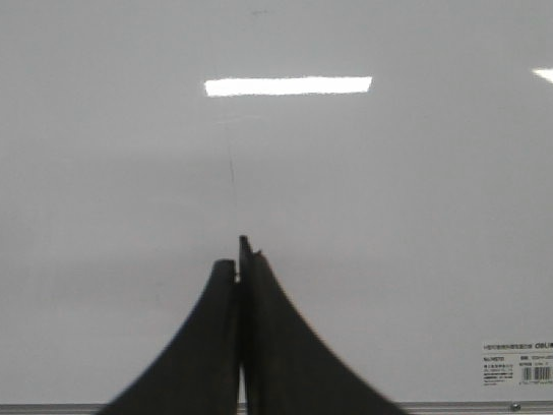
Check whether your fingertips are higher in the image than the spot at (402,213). no
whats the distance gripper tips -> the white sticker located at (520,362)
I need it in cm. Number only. 27.6
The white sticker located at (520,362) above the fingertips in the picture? no
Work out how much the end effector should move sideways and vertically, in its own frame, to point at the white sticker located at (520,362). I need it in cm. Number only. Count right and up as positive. [17.3, -15.5]
